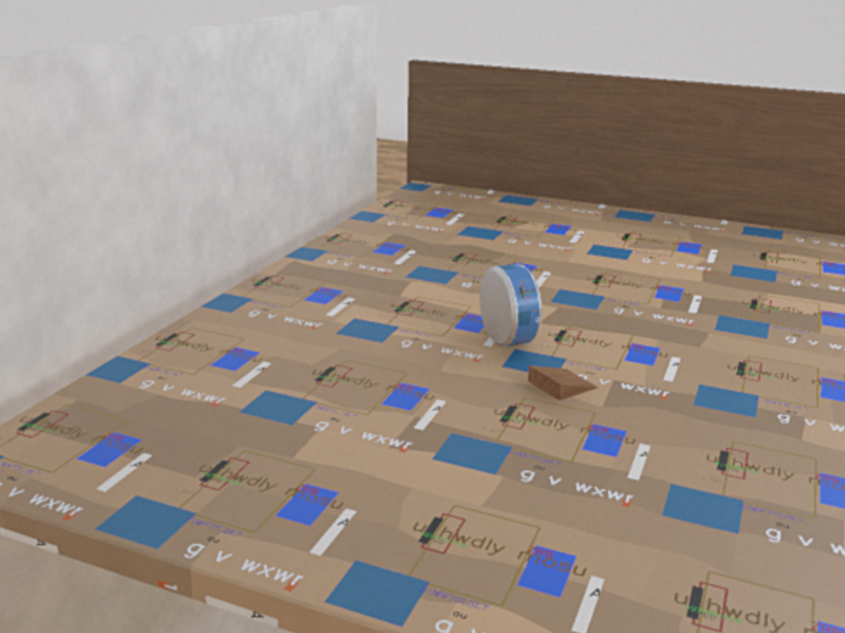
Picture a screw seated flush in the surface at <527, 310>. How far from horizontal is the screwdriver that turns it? Approximately 14 degrees.
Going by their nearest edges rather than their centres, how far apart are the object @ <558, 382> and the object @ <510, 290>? Approximately 46 mm.
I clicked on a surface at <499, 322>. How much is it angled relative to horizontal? Approximately 90 degrees.
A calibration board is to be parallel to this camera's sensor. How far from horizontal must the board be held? Approximately 67 degrees.
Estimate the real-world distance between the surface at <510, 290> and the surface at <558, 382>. Approximately 115 mm.
